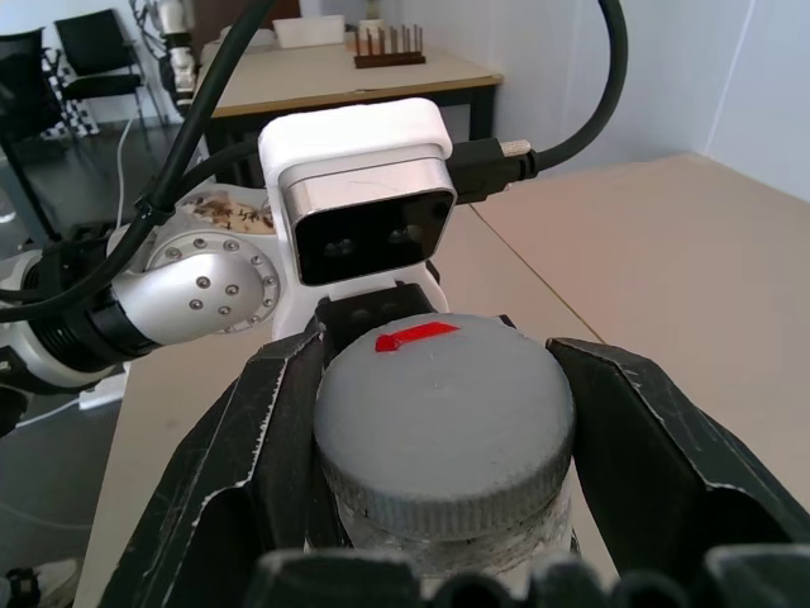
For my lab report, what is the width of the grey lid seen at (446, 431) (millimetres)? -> 43
